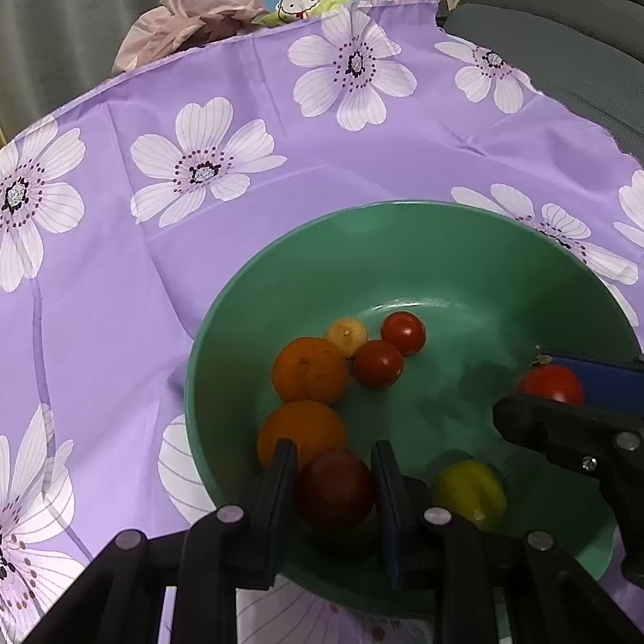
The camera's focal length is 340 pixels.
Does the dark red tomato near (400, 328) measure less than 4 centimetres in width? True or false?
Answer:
True
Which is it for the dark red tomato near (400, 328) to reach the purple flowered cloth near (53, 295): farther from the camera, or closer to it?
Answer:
Farther
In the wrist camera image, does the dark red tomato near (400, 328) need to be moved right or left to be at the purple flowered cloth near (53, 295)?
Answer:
Left
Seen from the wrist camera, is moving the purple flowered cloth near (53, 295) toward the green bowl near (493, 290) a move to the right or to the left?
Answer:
Right
